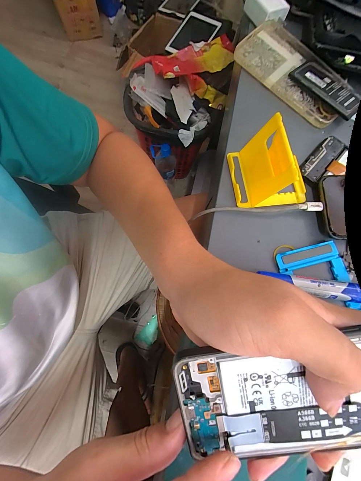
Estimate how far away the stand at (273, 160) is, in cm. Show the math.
Edges: (276, 112), (295, 203)
Real size ≈ 9.6 cm
Apparent size = √((295 − 276)² + (203 − 112)²) = 93 px
Focal length ≈ 200 px
Distance from the camera = focal length × real size ÷ apparent size = 200 × 9.6 ÷ 93 = 20.6 cm
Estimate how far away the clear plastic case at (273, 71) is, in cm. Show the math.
Edges: (248, 34), (337, 116)
Real size ≈ 16.1 cm
Apparent size = √((337 − 248)² + (116 − 34)²) = 121 px
Distance from the camera = focal length × real size ÷ apparent size = 200 × 16.1 ÷ 121 = 26.6 cm
